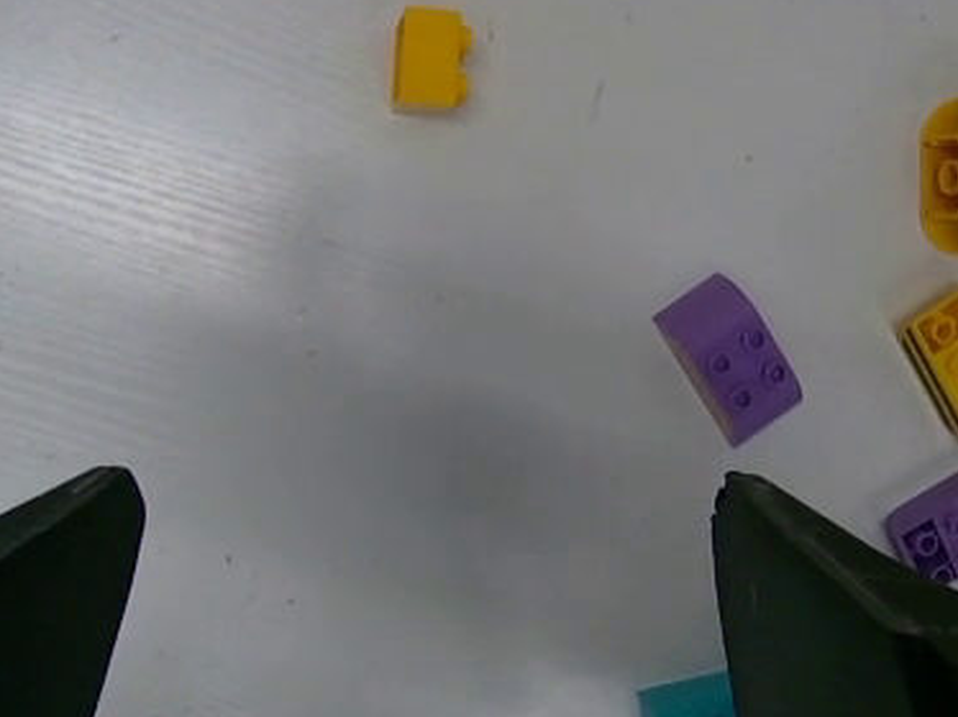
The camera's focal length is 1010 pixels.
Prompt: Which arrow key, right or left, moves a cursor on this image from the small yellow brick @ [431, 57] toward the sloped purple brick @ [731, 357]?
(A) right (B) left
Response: A

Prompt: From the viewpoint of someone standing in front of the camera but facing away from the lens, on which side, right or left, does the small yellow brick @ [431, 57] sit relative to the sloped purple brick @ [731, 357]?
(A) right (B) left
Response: B

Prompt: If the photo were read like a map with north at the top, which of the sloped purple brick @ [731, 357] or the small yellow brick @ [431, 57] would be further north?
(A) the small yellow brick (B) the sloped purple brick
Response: A

